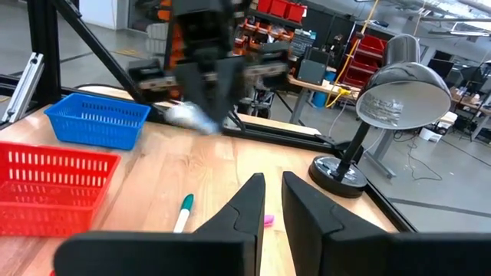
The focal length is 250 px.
Looking at the image, how far left or right of the fingertips is the green marker at (186, 205)? Round it. -> About 0.10 metres left.
How far ahead, along the approach direction, is the green marker at (186, 205) from the gripper fingers? Round it. -> 0.21 metres.
Is the red basket at (55, 179) within a radius of 0.5 metres around the gripper fingertips? Write 1 for yes and 0 for no. -> 1
